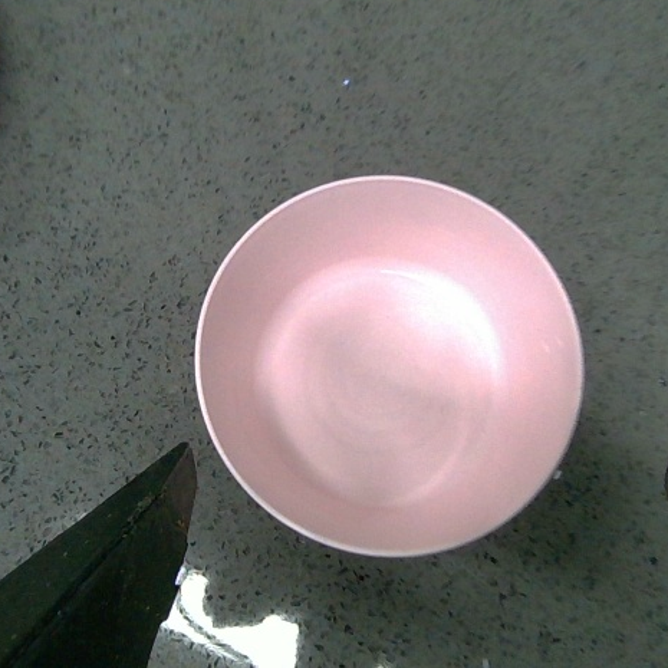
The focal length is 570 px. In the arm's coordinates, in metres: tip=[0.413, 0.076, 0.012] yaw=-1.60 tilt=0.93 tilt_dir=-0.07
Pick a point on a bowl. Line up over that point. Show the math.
Bowl: at (391, 362)
Going straight down, the gripper lands at: (375, 512)
Error right in the picture: about 0.005 m
Error up in the picture: about 0.055 m
Picture right, in the arm's axes = (cos(yaw), sin(yaw)) = (cos(-1.60), sin(-1.60)) = (-0.029, -1.000)
Picture up, in the arm's axes = (-sin(yaw), cos(yaw)) = (1.000, -0.029)
Move = error right * picture right + error up * picture up = 0.005 * (-0.029, -1.000) + 0.055 * (1.000, -0.029) = (0.055, -0.007) m
Goal = tip + move = (0.413, 0.076) + (0.055, -0.007) = (0.468, 0.069) m
Distance to move = sqrt(0.055^2 + (-0.007)^2) = 0.055 m
Lined up already (within 0.02 m)? 0.055 >= 0.02, so no
